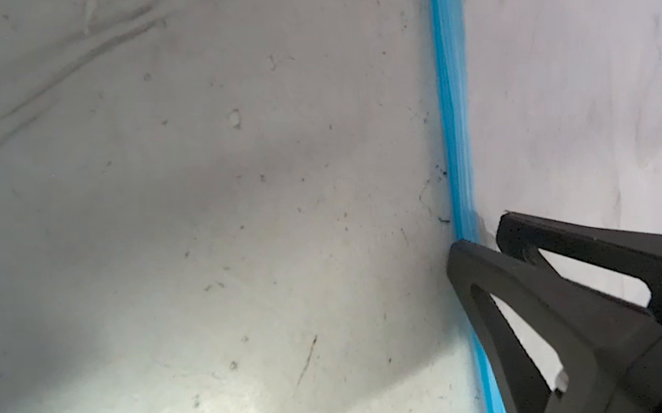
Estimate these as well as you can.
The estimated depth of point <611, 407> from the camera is 0.120 meters.
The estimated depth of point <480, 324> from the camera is 0.179 meters.
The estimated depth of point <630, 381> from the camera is 0.116 meters.
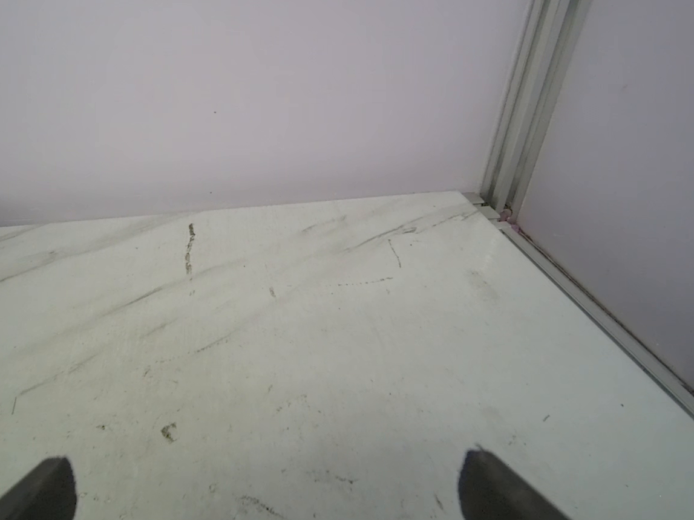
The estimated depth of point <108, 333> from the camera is 0.251 meters.
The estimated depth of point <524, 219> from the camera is 0.456 meters.
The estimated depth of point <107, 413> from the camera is 0.209 meters.
